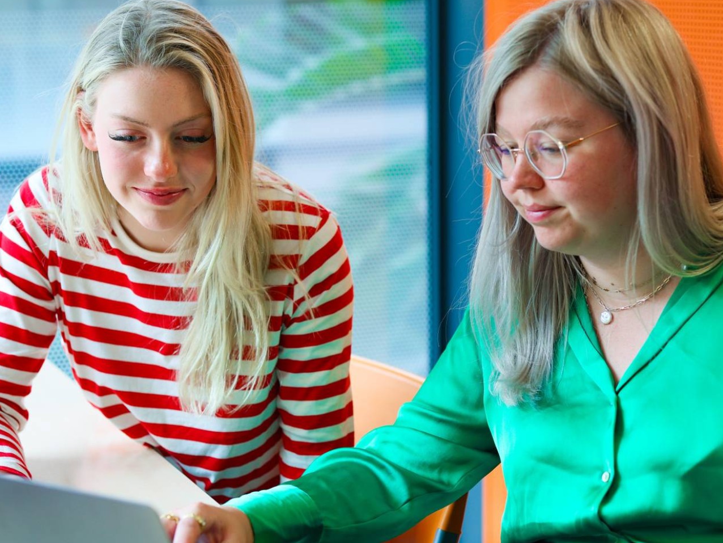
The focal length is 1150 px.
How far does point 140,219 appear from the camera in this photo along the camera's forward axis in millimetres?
1722

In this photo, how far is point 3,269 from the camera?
1.78 m

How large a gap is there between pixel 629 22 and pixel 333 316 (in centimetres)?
68

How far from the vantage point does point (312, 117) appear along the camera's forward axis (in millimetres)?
3148

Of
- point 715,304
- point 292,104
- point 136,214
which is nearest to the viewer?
point 715,304

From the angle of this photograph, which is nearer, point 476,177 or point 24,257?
point 24,257

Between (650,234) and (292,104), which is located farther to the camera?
(292,104)

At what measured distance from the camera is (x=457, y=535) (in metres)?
1.61

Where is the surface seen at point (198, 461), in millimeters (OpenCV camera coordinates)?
(-261, 303, 1824)

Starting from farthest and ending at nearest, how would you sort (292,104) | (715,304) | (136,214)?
1. (292,104)
2. (136,214)
3. (715,304)

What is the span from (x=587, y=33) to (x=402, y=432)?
0.57 m

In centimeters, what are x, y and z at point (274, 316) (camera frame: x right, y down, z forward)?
(-13, 7, 177)

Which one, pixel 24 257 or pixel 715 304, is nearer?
pixel 715 304

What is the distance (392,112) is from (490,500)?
1.11 meters

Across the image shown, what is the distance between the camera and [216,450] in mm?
1810

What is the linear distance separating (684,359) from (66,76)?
2.02m

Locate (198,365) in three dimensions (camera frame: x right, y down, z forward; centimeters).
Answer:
(-25, 14, 174)

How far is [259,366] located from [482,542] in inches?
62.9

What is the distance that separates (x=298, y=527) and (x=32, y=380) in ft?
2.16

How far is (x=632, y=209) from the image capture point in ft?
4.57

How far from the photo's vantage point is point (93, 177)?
1.80 meters

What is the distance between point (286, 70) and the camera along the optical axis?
310cm

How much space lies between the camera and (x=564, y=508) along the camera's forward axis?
55.0 inches
